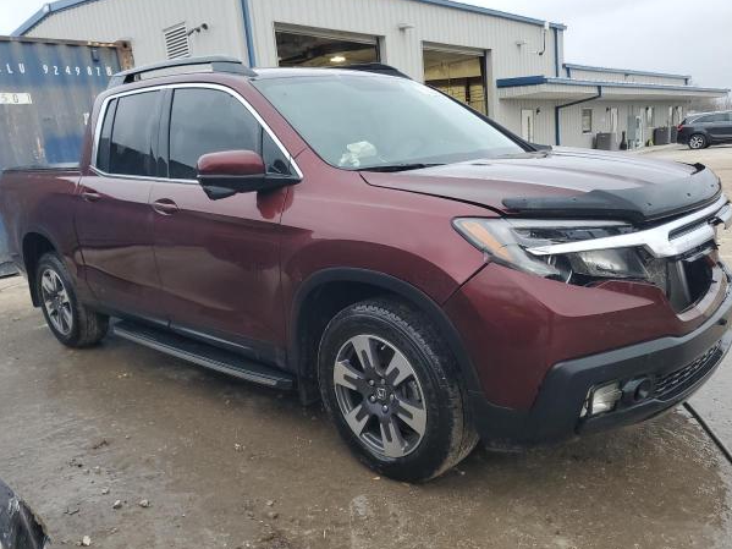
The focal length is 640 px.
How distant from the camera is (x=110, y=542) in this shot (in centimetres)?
256

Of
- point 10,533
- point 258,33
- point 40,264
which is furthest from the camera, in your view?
point 258,33

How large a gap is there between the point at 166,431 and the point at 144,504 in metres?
0.73

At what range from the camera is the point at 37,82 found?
8769 mm

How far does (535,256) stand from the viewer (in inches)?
87.6

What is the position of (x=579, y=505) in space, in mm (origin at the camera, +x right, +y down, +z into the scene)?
(864, 933, 2574)

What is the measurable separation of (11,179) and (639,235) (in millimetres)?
4784

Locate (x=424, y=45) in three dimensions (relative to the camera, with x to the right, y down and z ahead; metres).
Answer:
(1.59, -6.19, 17.43)

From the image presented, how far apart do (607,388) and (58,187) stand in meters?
3.85

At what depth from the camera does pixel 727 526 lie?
2385 mm

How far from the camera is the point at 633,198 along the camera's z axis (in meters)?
2.27

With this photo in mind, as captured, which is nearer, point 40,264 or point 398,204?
point 398,204

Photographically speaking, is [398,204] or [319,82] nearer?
[398,204]

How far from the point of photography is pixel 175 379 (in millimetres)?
4259

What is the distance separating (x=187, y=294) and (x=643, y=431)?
246 cm

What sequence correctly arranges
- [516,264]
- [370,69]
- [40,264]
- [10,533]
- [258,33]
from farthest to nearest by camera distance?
[258,33] → [40,264] → [370,69] → [516,264] → [10,533]

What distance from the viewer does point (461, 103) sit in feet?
13.4

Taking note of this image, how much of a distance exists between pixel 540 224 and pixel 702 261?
86 centimetres

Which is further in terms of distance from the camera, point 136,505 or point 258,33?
point 258,33

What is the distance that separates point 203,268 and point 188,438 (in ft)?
2.97

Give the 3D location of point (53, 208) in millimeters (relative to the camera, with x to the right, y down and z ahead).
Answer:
(-2203, -464, 4536)

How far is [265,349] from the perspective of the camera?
3.18 m

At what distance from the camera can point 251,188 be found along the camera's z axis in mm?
2849
